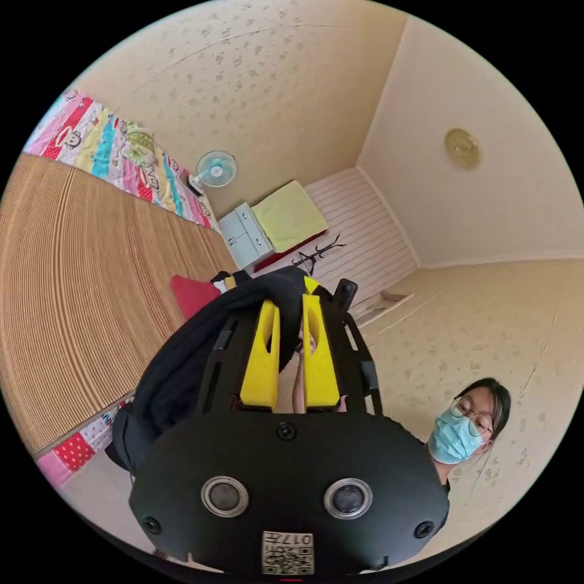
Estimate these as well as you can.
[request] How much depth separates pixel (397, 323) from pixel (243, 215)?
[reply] The additional distance from the camera to pixel (243, 215), beyond pixel (397, 323), is 0.86 metres.
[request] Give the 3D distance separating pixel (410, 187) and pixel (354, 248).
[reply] The distance from pixel (410, 187) to pixel (354, 248) is 1.56 metres.
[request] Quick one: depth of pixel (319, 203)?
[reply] In camera coordinates, pixel (319, 203) has a depth of 3.04 metres.
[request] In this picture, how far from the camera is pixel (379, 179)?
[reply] Looking through the camera, pixel (379, 179) is about 2.62 metres away.
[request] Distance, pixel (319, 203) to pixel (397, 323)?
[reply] The distance from pixel (319, 203) to pixel (397, 323) is 2.61 metres.
